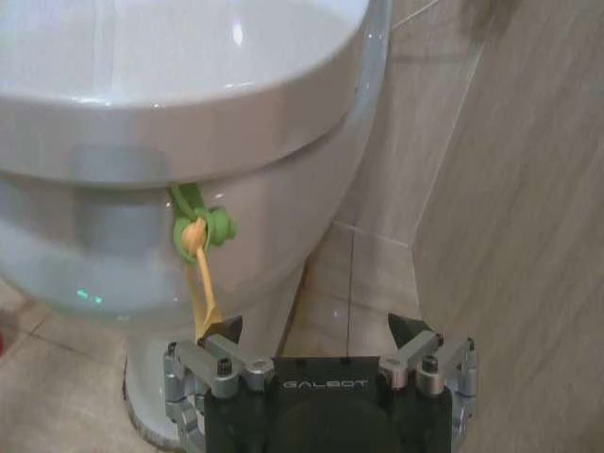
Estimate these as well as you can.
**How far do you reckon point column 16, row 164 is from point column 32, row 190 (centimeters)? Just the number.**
1.8

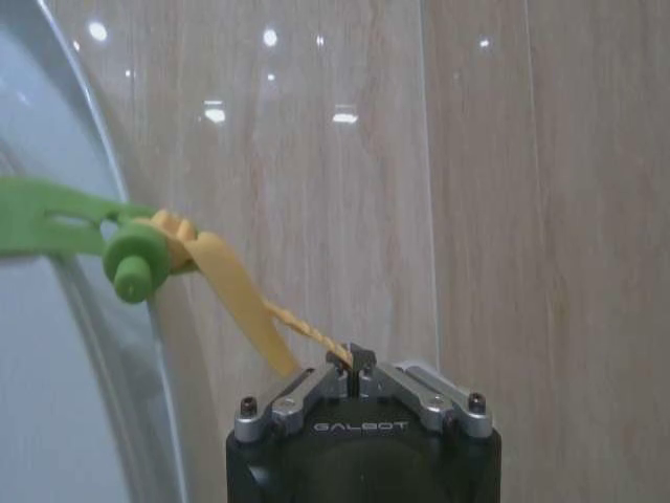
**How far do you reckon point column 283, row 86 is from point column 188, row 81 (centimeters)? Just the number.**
14.7

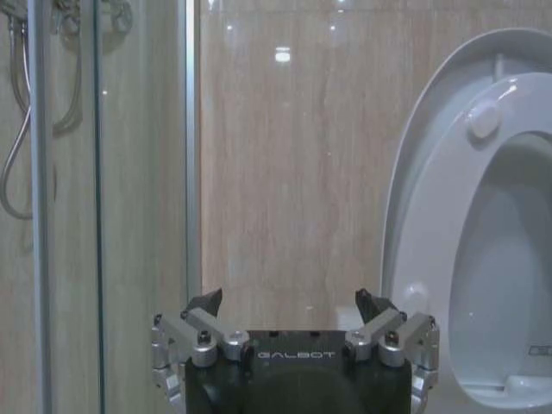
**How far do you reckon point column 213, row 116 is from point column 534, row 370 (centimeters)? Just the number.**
76.5

